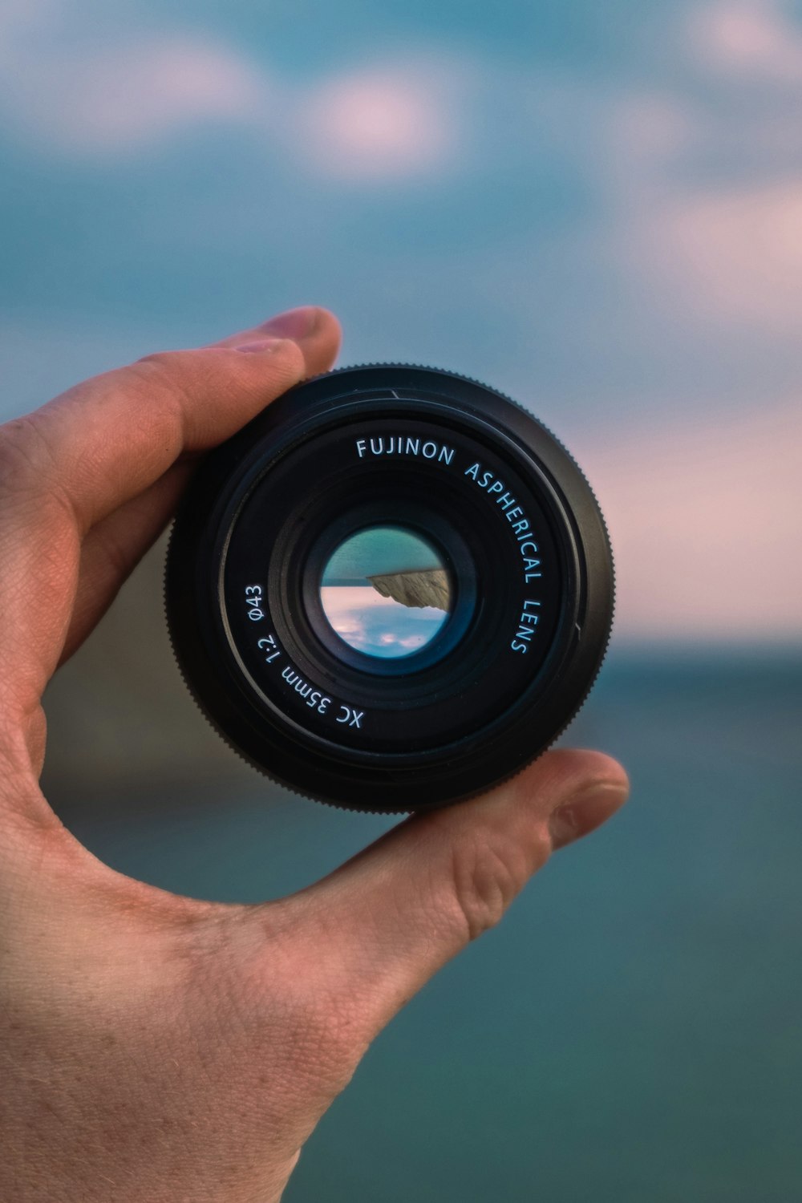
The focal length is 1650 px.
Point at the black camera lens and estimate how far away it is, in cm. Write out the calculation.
Location: (390, 587)
Edge pixels: (188, 681), (592, 493)
Size in the image = √((592 - 188)² + (681 - 493)²) = 446 px
Actual size ≈ 5.9 cm
Distance = focal length · actual size / size in the image = 1650 · 5.9 / 446 = 21.8 cm
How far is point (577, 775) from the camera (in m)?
0.224
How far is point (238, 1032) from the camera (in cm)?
20.1
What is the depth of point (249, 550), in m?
0.218
